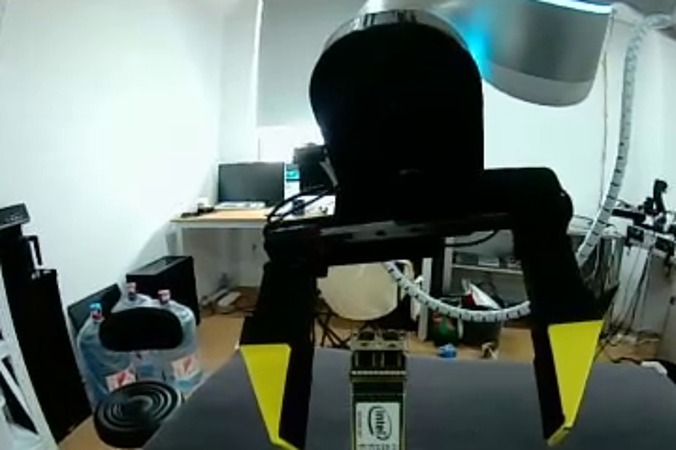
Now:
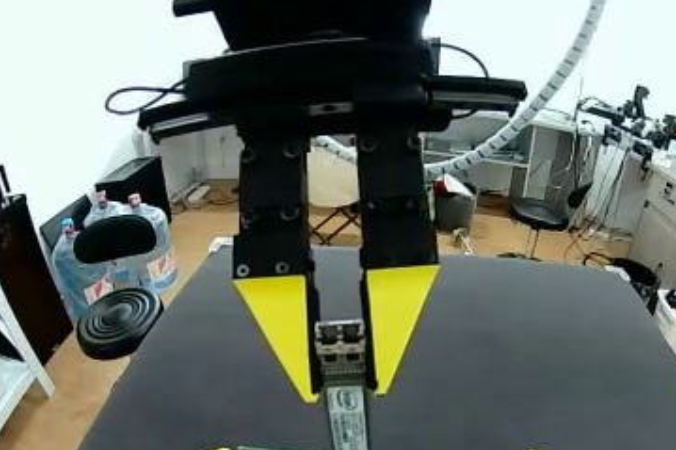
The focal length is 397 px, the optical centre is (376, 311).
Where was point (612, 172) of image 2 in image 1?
[637, 273]
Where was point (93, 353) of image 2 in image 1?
[108, 438]
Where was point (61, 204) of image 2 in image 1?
[89, 289]
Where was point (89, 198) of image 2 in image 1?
[119, 287]
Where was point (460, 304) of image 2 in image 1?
[493, 406]
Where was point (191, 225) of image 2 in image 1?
[217, 329]
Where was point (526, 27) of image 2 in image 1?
[546, 133]
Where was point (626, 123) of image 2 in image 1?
[647, 221]
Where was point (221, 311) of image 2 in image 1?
[244, 408]
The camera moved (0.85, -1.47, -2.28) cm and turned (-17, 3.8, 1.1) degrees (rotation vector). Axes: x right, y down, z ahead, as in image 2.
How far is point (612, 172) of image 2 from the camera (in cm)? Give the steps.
In image 1: (637, 273)
Lens distortion: too large to triangulate
Depth by eye ≈ 218.3 cm
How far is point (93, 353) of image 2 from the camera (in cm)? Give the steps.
In image 1: (108, 438)
Lens distortion: too large to triangulate
Depth by eye ≈ 95.4 cm
